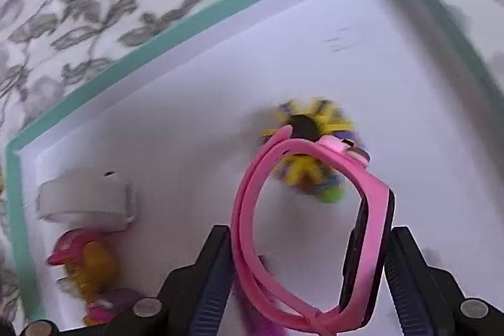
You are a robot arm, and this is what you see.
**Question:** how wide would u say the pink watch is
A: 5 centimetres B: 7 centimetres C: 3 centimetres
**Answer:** A

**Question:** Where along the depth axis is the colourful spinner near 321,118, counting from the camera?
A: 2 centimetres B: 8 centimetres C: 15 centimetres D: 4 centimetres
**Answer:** C

